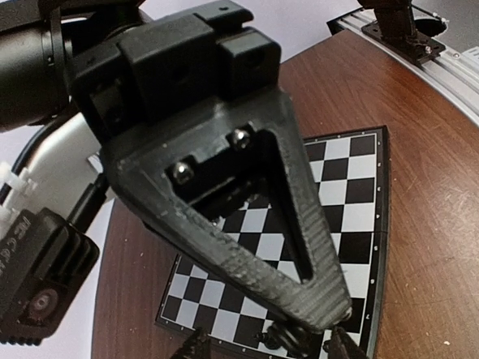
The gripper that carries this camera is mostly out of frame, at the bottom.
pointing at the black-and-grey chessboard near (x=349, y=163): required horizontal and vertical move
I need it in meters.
right by 0.09m; up by 0.00m
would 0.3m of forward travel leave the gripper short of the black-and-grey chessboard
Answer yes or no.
no
